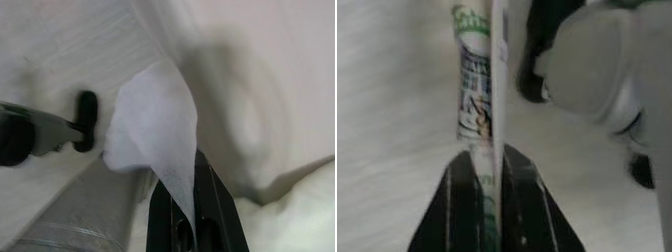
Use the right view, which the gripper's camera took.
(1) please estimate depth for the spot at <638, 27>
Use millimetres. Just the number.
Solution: 237
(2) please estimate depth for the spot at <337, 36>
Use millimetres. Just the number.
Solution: 532
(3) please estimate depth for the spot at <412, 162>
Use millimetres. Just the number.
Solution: 585
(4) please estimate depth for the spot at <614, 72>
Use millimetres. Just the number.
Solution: 253
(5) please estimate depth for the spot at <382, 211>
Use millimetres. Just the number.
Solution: 608
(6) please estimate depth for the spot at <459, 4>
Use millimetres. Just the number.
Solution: 116
